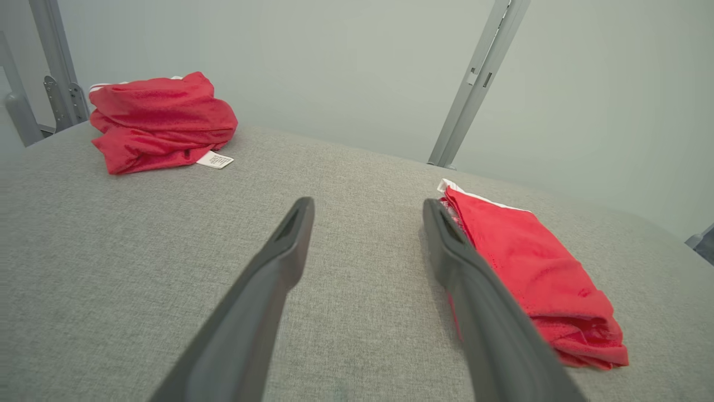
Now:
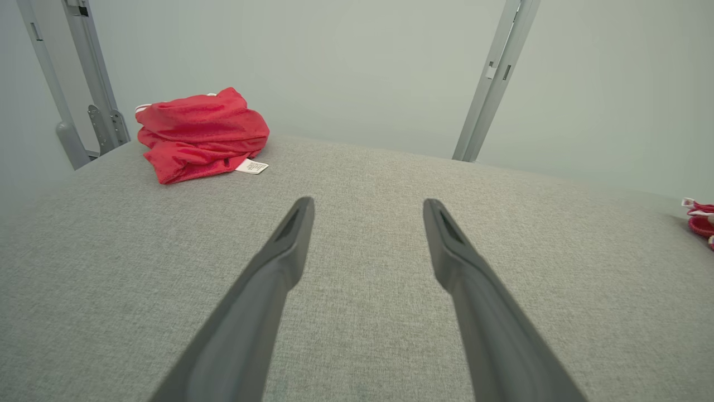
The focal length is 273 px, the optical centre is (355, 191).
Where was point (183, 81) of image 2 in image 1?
[152, 59]
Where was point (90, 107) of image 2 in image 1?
[47, 78]
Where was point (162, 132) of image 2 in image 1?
[115, 116]
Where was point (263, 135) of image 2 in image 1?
[230, 127]
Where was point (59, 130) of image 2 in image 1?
[8, 102]
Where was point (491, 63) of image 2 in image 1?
[472, 70]
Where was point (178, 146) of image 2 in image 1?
[132, 134]
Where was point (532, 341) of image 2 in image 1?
on the gripper
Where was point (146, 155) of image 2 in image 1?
[95, 142]
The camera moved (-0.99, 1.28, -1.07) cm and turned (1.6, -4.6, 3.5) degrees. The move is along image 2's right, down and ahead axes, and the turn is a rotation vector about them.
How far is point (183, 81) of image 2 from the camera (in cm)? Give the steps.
Same point in image 1: (152, 59)
Lens distortion: small
Without the rotation = (152, 59) rotated by (-1.6, 4.6, -3.5) degrees = (180, 86)
Disparity in y = 86 - 81 = 5 px, too small to triangulate
Depth by eye ~ 69.2 cm
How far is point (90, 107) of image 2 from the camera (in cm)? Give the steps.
Same point in image 1: (47, 78)
Lens distortion: too large to triangulate
Depth by eye ~ 68.7 cm
